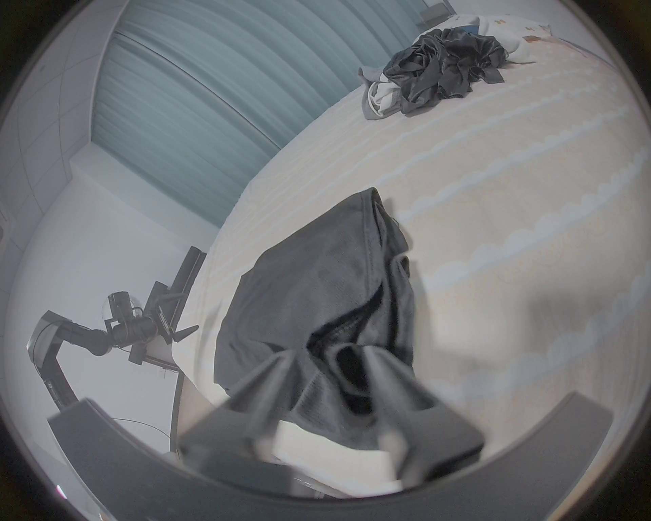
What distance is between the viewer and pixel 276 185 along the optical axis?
591mm

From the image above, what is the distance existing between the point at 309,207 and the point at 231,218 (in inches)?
35.98

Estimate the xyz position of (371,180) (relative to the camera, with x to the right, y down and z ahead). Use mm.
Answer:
(65, -112, 227)

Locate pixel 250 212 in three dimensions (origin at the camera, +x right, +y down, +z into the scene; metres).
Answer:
(-0.301, -0.193, 0.663)

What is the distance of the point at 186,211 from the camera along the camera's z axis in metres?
2.062

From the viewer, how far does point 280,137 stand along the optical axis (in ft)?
4.487

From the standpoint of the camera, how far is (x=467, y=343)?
0.083m

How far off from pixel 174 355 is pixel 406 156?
1100mm

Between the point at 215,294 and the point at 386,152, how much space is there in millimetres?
569

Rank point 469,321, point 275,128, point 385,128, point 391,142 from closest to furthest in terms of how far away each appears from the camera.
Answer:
1. point 469,321
2. point 391,142
3. point 385,128
4. point 275,128

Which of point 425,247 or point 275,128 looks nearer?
point 425,247

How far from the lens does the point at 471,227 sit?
0.370ft

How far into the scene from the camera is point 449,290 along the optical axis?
0.351ft

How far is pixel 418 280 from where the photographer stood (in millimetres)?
127

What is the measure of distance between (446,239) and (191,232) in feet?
9.181

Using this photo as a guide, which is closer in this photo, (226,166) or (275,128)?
(275,128)

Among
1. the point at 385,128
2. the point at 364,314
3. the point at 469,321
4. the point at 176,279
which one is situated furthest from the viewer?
the point at 176,279

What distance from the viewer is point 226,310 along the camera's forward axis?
0.361 meters

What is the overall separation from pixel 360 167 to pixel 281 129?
1508mm

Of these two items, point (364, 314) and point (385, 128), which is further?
point (385, 128)

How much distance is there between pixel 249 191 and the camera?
109.7 cm

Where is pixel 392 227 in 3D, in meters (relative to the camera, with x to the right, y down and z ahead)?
(0.061, -0.030, 0.150)

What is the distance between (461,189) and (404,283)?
10.7cm
